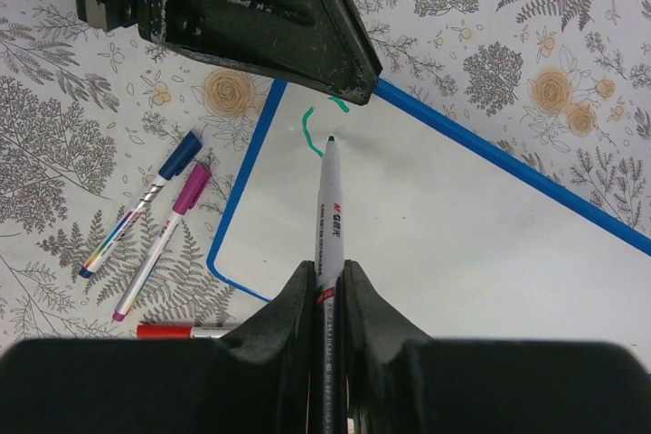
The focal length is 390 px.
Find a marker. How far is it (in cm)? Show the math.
Pixel: (198, 180)
Edge pixels: (119, 320), (204, 168)
Apparent size = sqrt((204 - 119)^2 + (320 - 168)^2) = 174 px
True size: about 13.9 cm
Depth = focal length * true size / apparent size = 390 * 13.9 / 174 = 31.2 cm
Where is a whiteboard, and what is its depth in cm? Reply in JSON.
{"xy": [494, 257], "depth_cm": 22.5}
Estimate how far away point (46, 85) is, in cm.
29.0
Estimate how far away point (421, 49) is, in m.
0.33
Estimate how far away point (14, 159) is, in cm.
29.2
